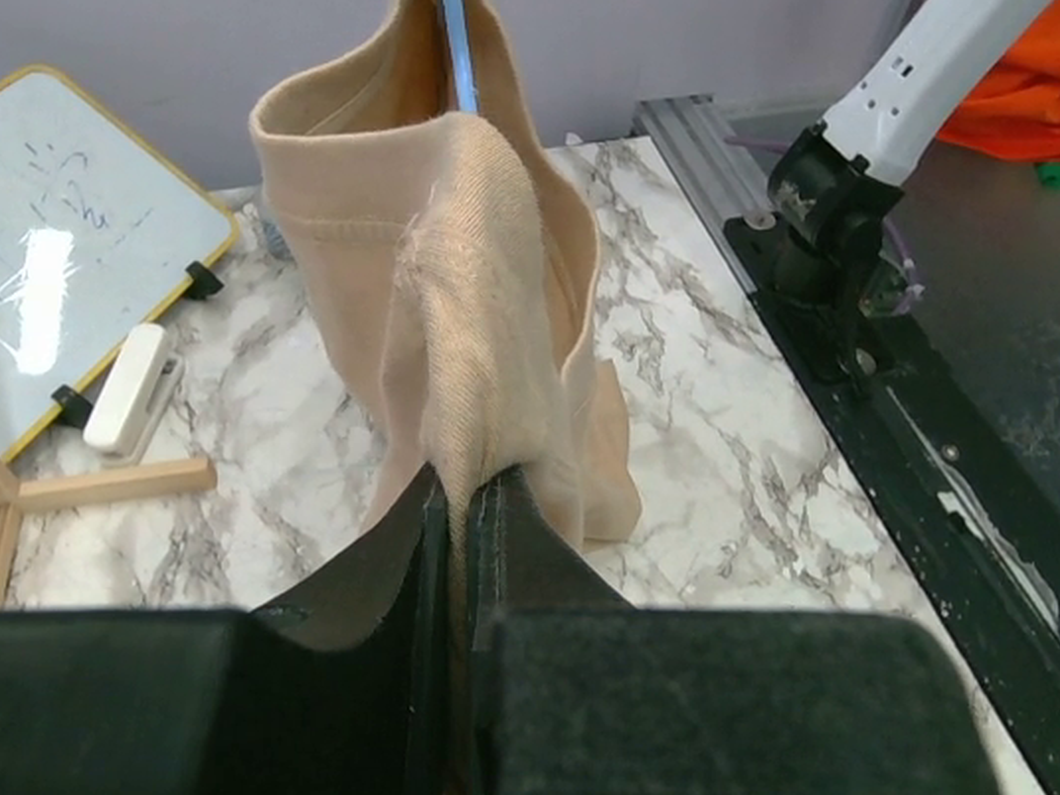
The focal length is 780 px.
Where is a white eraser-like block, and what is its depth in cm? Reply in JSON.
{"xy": [115, 424], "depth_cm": 53.3}
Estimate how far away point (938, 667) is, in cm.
3.3
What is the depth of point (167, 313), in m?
0.650
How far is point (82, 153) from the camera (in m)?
0.626
